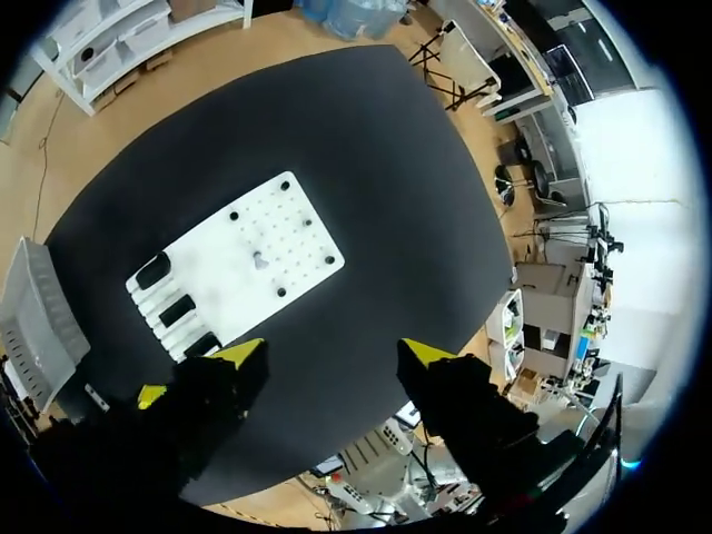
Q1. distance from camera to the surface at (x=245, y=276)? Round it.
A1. Around 30 cm.

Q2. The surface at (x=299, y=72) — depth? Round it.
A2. Around 31 cm.

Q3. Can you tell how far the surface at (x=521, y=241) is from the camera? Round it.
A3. Around 168 cm.

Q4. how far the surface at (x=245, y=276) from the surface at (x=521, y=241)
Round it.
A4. Around 224 cm.

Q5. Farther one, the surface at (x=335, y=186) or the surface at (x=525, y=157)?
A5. The surface at (x=525, y=157).

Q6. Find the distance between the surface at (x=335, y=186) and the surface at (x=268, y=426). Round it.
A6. Around 41 cm.

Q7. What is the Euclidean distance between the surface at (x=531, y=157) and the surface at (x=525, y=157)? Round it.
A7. Around 11 cm.

